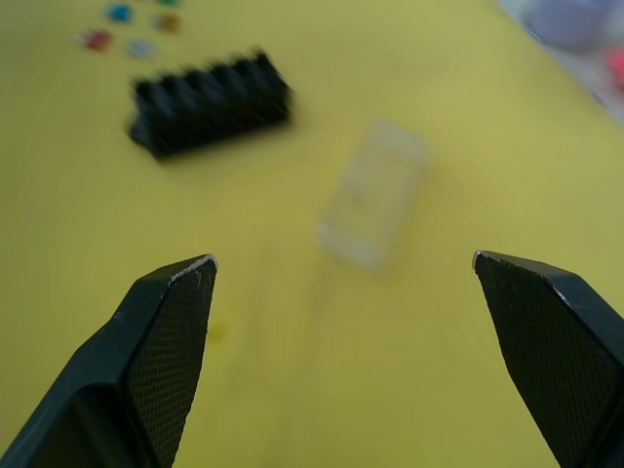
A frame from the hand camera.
point <491, 311> observed depth ... 9.7 cm
estimated 3D distance, point <149, 85> to point <317, 270> ... 15.1 cm
point <216, 133> distance from lens ... 23.8 cm
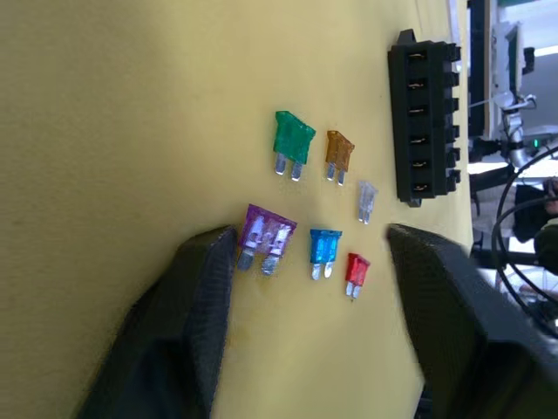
point <79, 67> observed depth ... 6.4 cm
estimated 3D distance, point <292, 128> to point <280, 222> ... 3.1 cm
point <64, 356> distance from lens ... 6.3 cm
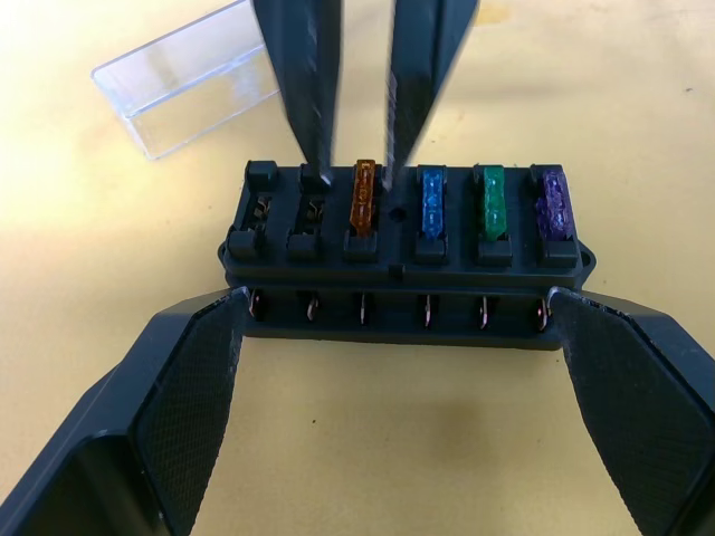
point <435, 300> observed depth ... 12.4 cm
estimated 3D distance, point <180, 162> to point <164, 246> ... 4.0 cm
point <11, 359> distance from lens ... 13.5 cm
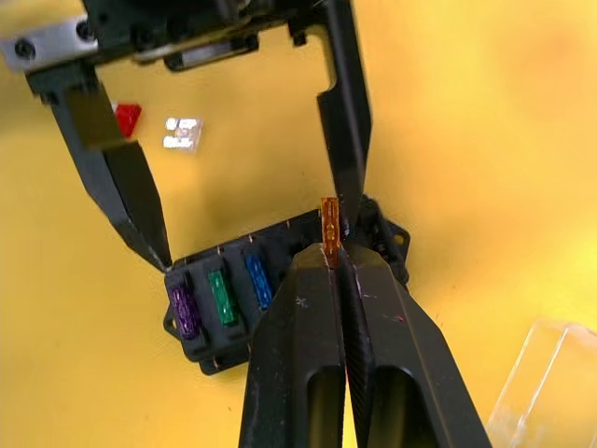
point <490, 287> observed depth ... 15.1 cm
estimated 3D distance, point <290, 228> to point <490, 287> ... 8.6 cm
point <210, 163> distance from lens ... 17.4 cm
